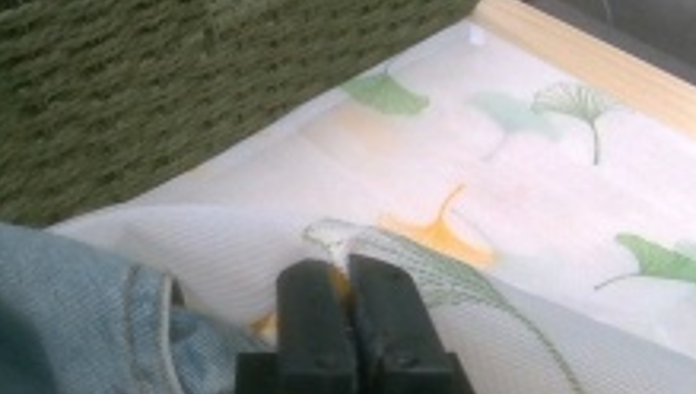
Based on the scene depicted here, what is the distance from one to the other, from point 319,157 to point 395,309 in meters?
0.27

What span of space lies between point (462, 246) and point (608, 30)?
5.498 ft

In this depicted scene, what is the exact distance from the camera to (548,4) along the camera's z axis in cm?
187.0

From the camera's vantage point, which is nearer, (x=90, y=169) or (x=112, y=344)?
(x=112, y=344)

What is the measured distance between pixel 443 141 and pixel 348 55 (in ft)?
0.23

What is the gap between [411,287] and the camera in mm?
99

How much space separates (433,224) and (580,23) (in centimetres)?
163.9

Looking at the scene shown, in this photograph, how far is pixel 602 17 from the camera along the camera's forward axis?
1.87 metres

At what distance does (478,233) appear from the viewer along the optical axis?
0.33m

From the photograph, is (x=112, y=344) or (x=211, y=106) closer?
(x=112, y=344)

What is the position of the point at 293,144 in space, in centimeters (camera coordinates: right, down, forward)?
(-2.9, -2.6, 36.0)

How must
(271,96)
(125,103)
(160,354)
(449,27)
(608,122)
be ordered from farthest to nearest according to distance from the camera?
(449,27) → (608,122) → (271,96) → (125,103) → (160,354)

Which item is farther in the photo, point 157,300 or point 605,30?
point 605,30

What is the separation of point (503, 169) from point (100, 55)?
0.21 meters

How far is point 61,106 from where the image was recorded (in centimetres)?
26.1

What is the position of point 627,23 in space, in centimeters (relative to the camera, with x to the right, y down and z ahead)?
(69.6, -43.0, 187.0)

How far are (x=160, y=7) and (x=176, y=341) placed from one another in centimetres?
17.6

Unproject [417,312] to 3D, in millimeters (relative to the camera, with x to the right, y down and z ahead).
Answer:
(9, 15, 90)

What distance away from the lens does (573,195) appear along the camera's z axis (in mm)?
357

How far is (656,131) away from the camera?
404 millimetres

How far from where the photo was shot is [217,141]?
34.4 cm

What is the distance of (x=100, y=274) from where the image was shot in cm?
15.0

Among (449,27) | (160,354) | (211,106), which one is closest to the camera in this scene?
(160,354)
